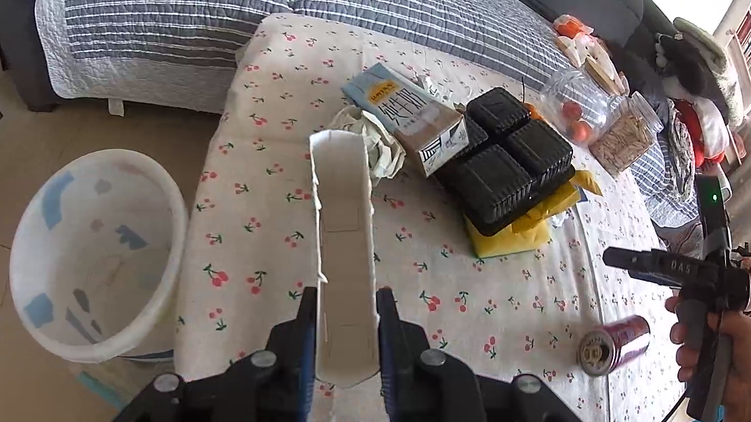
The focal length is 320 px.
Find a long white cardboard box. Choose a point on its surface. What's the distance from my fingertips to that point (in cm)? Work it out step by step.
Where the fingertips would meet: pixel (346, 301), depth ≈ 13.1 cm
Long white cardboard box: pixel (344, 244), depth ≈ 11.9 cm
Forward = object depth - fingertip depth = 11.9 - 13.1 = -1.2 cm
Right of the fingertips ≈ -0.1 cm
Down from the fingertips ≈ -2.5 cm
Straight-line distance = √(forward² + right² + down²) = √((-1.2)² + (-0.1)² + (-2.5)²) = 2.8 cm
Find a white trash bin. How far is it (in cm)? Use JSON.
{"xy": [96, 255], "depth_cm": 29.3}
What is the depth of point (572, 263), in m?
0.291
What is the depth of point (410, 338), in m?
0.087
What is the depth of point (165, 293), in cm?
18.6
